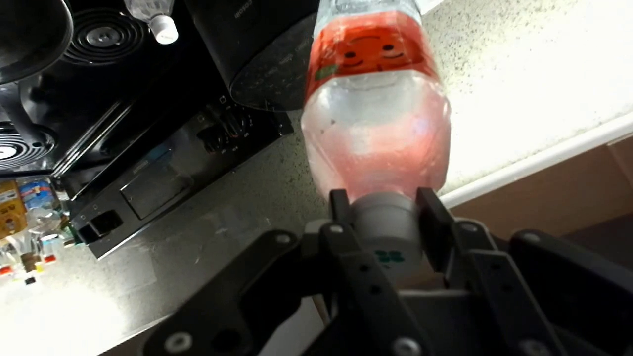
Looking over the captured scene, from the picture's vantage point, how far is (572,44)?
617 millimetres

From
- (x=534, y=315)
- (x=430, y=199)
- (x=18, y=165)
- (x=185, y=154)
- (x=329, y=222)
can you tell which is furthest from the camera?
(x=18, y=165)

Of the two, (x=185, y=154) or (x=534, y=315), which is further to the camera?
(x=185, y=154)

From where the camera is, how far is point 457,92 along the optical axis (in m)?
0.709

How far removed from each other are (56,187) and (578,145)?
1381 mm

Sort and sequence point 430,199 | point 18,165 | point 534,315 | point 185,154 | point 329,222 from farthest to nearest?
point 18,165
point 185,154
point 430,199
point 329,222
point 534,315

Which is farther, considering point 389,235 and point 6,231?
point 6,231

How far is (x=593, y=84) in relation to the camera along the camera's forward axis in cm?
61.6

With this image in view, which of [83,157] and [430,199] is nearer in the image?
[430,199]

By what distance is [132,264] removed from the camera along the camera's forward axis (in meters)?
1.214

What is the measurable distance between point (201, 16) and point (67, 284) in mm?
1351

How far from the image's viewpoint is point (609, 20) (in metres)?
0.591

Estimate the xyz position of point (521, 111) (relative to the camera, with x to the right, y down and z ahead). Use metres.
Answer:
(0.373, -0.123, 0.667)

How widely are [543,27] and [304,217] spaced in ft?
1.985

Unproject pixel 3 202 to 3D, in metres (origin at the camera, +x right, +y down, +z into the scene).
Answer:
(-0.940, 0.070, 1.081)

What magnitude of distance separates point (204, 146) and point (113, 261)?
73.2cm

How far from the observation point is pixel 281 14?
0.469 metres

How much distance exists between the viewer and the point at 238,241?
0.988 m

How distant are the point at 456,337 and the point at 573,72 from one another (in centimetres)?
71.2

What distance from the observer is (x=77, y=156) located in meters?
1.049

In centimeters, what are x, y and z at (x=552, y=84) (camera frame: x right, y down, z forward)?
(41.2, -16.7, 64.0)

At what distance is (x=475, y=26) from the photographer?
67.5 centimetres

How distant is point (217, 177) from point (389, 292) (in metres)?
0.780
